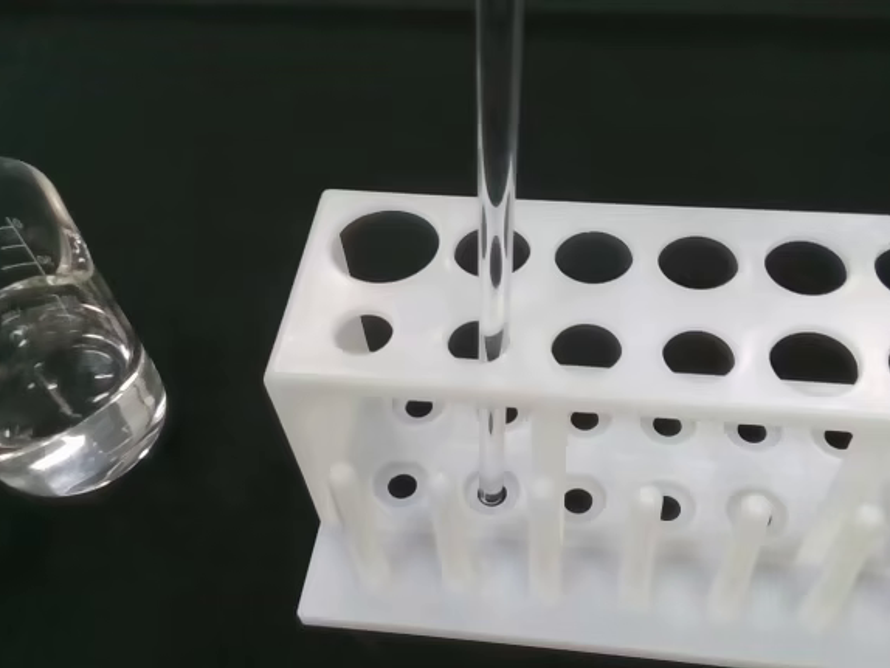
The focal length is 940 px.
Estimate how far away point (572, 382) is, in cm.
23.8
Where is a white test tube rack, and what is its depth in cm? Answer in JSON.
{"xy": [664, 467], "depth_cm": 31.7}
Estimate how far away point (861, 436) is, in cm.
23.3
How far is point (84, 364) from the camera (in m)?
0.31
